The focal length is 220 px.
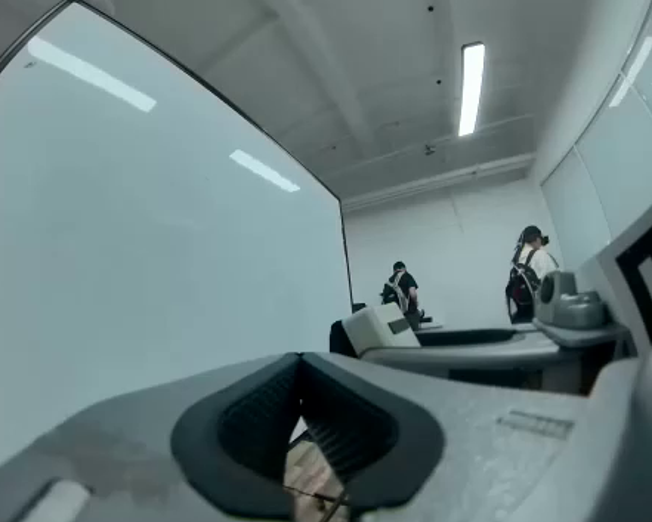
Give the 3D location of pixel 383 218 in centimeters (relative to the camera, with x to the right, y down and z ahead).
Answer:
(112.5, -81.2, 425.7)

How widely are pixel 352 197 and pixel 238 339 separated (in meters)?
4.332

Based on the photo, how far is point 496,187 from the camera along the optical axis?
141.83 inches

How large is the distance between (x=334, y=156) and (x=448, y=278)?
2.889 m

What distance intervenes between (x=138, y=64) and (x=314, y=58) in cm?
263.9

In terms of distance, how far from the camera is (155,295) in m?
0.317

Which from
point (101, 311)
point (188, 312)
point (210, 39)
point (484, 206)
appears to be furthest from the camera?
point (484, 206)

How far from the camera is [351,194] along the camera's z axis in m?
4.445

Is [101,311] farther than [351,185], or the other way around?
[351,185]

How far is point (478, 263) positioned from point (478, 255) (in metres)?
0.154

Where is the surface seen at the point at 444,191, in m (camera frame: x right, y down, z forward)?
(2.270, -1.258, 3.942)

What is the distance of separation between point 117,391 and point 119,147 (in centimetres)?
41.1

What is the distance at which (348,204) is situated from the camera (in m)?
4.508

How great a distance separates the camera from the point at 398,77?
2318mm

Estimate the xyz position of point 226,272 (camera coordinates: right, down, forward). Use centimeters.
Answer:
(-22.0, 3.0, 46.8)

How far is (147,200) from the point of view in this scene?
0.311 metres

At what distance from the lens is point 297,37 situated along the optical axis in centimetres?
174.6

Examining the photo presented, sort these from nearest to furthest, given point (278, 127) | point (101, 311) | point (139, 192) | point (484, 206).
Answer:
point (101, 311), point (139, 192), point (278, 127), point (484, 206)

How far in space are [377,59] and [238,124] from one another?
8.855 feet

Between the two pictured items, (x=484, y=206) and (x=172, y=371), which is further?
(x=484, y=206)

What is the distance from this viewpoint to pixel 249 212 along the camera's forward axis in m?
0.556

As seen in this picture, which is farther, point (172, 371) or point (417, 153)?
point (417, 153)

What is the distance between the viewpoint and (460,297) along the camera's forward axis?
3666 mm
